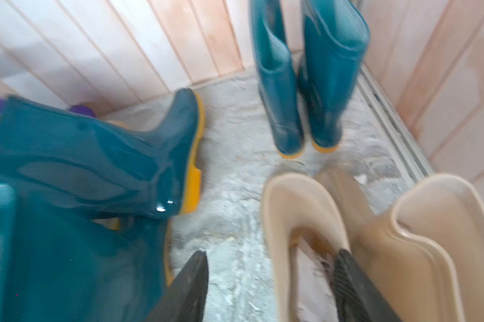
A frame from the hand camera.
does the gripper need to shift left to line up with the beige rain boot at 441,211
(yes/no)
No
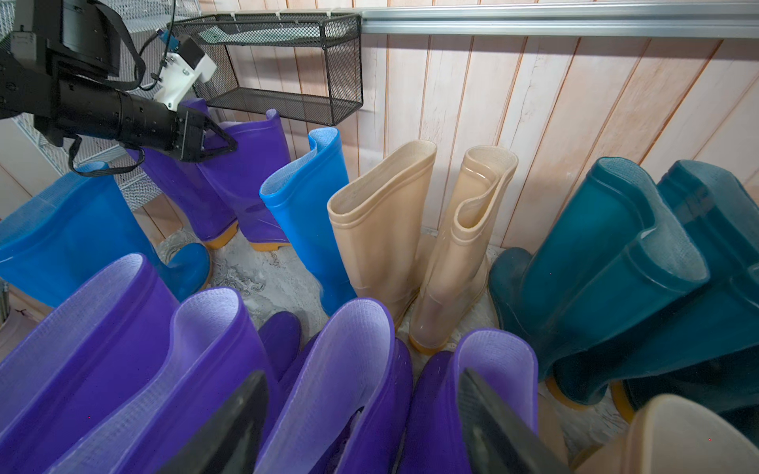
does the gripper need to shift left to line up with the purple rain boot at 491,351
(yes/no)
No
